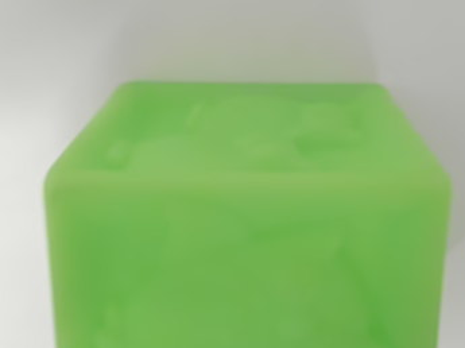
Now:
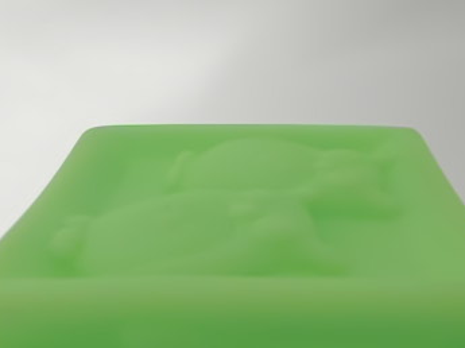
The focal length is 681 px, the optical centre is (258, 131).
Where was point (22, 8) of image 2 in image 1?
out of view
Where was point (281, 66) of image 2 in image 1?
out of view
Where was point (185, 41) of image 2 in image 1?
out of view
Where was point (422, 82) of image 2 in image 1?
out of view
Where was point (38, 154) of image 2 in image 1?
out of view
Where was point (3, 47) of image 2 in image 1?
out of view
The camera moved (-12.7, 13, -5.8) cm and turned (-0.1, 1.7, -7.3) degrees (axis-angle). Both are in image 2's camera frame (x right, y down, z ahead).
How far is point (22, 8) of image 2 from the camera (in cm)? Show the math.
In image 1: out of view, so can't triangulate
Estimated depth ≈ 22.5 cm
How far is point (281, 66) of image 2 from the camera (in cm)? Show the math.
In image 1: out of view, so can't triangulate
Estimated depth ≈ 23.1 cm
